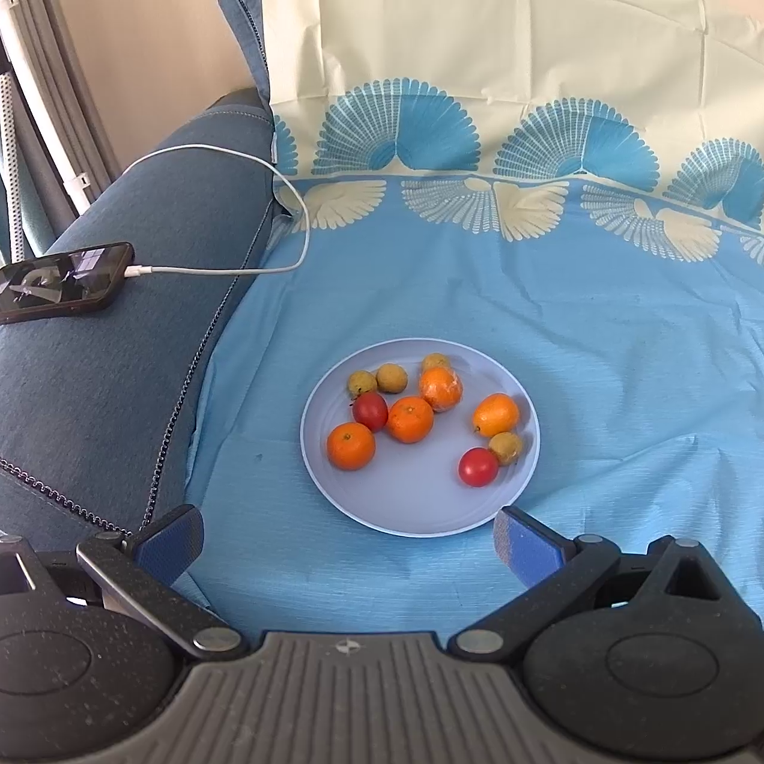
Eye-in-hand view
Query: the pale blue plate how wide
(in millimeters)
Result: roughly 193 mm
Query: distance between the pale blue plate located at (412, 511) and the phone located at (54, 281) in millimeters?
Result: roughly 339 mm
